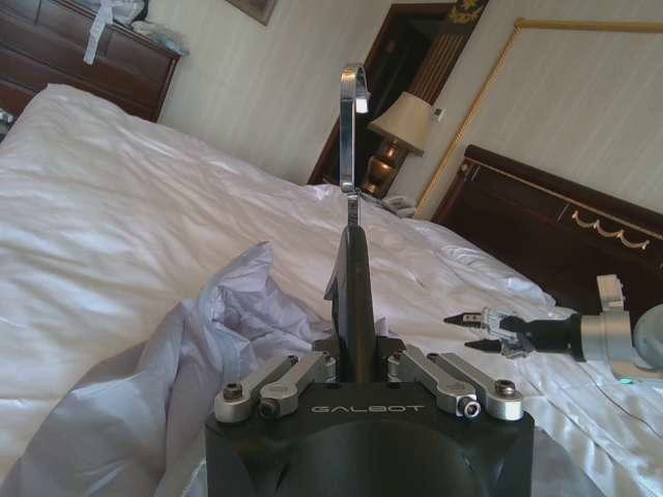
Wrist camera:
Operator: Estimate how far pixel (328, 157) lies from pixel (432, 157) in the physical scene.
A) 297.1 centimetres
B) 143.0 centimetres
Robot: B
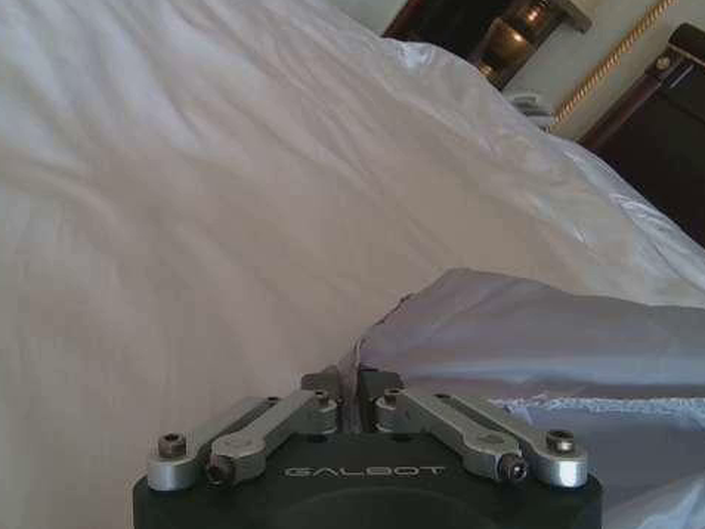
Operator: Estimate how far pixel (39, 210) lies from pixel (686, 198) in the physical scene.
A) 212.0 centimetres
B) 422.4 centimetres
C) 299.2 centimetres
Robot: A
